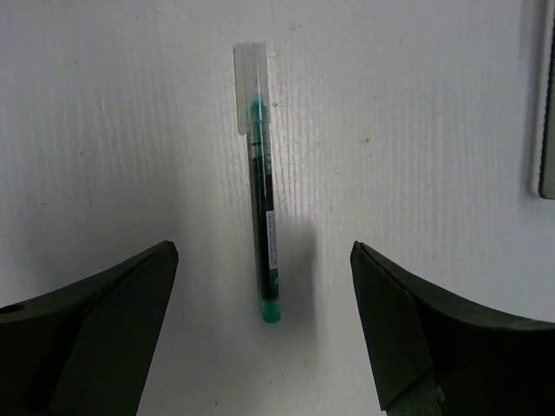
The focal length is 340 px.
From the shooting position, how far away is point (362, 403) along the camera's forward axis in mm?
199

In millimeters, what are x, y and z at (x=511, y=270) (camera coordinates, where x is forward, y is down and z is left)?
(212, 36, -147)

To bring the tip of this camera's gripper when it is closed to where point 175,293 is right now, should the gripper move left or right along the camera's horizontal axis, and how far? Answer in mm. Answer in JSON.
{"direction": "left", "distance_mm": 46}

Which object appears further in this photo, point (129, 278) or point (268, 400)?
point (268, 400)

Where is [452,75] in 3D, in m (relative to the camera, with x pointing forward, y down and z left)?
(0.192, -0.079, -0.100)

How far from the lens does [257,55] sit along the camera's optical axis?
17.0 centimetres

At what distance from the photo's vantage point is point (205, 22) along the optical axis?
0.164 m

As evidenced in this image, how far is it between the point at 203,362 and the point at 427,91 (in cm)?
19.3

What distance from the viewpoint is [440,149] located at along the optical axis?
195mm

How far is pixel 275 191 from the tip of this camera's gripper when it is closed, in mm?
41

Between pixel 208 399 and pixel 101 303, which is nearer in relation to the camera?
pixel 101 303

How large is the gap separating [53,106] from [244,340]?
0.148m

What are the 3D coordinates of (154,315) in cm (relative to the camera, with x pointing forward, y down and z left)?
(12.5, 3.8, 4.6)

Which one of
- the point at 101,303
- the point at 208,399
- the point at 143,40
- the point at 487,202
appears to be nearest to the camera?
the point at 101,303

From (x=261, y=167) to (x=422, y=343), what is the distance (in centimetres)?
11.2

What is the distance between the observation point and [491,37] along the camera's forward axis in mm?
195

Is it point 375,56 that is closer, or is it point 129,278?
point 129,278

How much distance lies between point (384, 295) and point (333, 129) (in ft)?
0.337

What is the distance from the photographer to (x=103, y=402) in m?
0.090

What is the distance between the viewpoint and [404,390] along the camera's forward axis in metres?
0.090

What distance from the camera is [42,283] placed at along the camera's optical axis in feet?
0.525

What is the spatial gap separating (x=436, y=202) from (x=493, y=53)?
94 millimetres

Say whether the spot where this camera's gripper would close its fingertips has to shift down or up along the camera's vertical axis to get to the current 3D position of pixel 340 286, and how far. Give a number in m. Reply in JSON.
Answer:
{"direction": "down", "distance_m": 0.024}

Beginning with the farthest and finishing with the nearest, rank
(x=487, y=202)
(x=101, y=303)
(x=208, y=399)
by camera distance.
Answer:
(x=487, y=202), (x=208, y=399), (x=101, y=303)

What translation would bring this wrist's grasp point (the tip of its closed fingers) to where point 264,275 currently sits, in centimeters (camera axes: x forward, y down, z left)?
(2.6, 1.5, 0.0)

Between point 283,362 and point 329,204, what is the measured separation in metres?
0.091

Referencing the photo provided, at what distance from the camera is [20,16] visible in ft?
0.490
